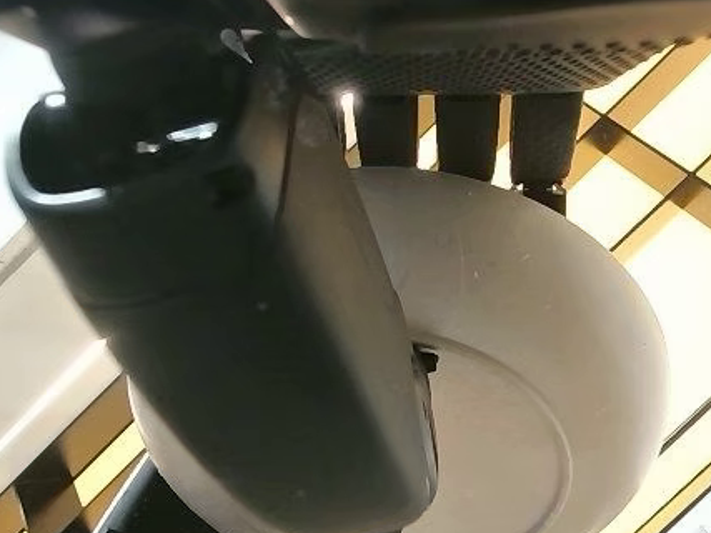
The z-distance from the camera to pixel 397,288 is 4.3 inches.
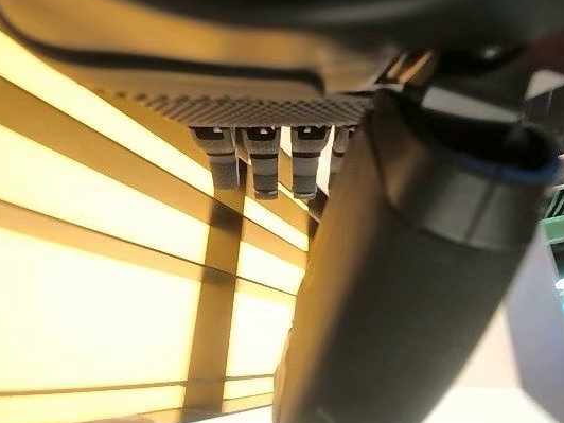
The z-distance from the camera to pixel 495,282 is 2.0 inches.
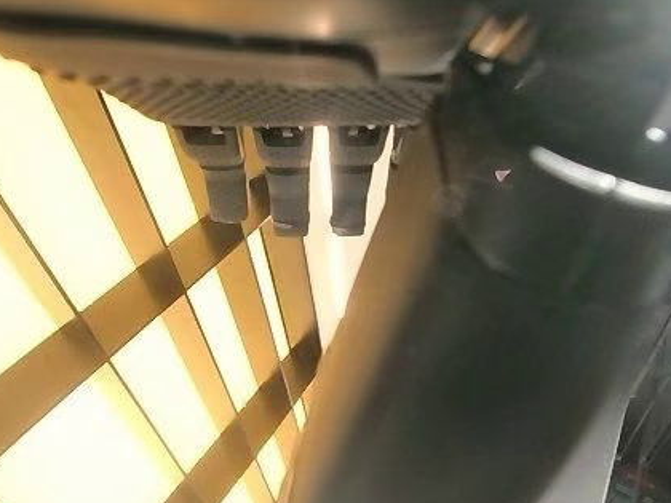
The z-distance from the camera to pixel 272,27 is 2.1 inches.
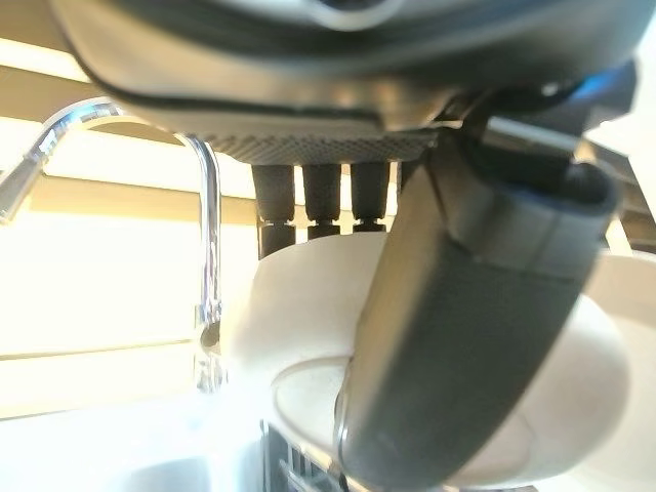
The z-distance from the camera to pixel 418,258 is 2.3 inches.
